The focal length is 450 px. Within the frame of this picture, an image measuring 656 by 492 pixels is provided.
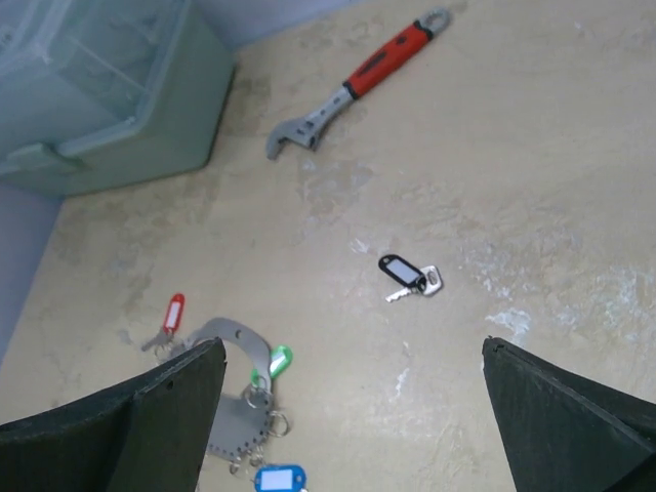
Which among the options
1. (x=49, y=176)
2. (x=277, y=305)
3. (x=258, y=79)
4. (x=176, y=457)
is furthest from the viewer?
(x=49, y=176)

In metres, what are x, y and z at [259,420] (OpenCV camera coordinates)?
(-0.062, 0.161, 0.412)

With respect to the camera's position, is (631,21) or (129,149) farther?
(129,149)

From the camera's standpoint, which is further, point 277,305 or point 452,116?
point 277,305

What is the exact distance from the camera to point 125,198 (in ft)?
2.289

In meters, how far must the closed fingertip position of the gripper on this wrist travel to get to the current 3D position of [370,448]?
0.246

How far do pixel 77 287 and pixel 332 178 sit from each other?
442 millimetres

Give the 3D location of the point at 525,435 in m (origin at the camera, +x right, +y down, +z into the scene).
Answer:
(0.049, 0.047, 0.105)

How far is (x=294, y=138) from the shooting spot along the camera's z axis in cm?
51.7

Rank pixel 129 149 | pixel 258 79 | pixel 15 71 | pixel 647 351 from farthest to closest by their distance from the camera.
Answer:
pixel 258 79 > pixel 129 149 > pixel 15 71 > pixel 647 351

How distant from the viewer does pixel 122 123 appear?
1.725ft

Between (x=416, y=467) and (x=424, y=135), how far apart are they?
11.77 inches

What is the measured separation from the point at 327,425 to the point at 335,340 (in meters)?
0.073

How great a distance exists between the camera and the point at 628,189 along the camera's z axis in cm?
31.7

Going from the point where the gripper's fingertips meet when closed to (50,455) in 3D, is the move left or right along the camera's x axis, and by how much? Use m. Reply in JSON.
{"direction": "left", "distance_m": 0.048}

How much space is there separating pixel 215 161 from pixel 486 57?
14.21 inches

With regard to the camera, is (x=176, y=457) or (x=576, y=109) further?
(x=576, y=109)

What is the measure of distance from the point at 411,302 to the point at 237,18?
1.715ft

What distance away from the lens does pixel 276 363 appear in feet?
1.408

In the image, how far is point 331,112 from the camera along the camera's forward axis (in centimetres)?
50.7

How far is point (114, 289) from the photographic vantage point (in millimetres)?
625

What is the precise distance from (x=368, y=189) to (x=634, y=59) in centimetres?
25.5

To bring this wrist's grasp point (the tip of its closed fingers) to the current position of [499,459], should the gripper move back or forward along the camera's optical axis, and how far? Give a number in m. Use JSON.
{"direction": "forward", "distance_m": 0.152}

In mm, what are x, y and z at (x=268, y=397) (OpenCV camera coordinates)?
(-55, 141, 418)

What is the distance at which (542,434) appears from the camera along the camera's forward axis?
0.095 m

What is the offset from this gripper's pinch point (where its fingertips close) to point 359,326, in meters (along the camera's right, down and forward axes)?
(0.020, 0.044, 0.251)

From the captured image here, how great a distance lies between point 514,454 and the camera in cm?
11.3
